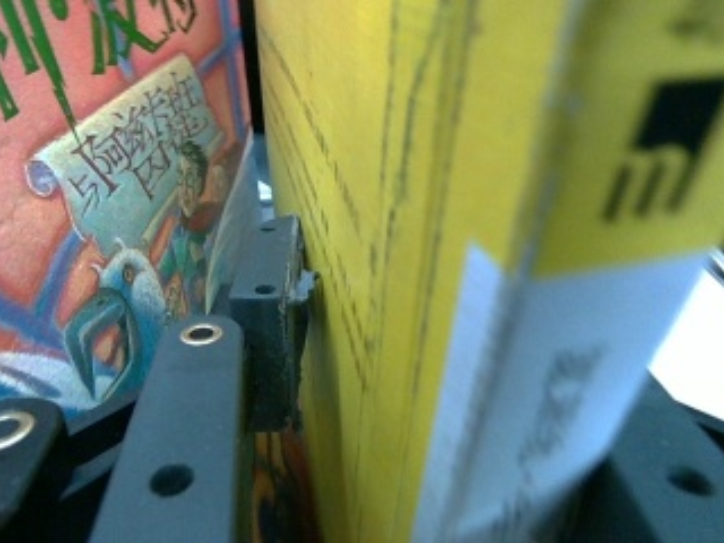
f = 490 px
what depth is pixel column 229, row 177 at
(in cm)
Around 16.4 centimeters.
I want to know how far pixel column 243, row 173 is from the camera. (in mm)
The camera is 177 millimeters from pixel column 243, row 173.
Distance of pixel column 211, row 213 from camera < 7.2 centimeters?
no
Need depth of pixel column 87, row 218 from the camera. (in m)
Depth: 0.090 meters.
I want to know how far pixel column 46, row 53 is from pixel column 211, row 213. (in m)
I get 0.074 meters.
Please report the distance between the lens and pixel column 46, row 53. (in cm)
7.9 centimeters or so.
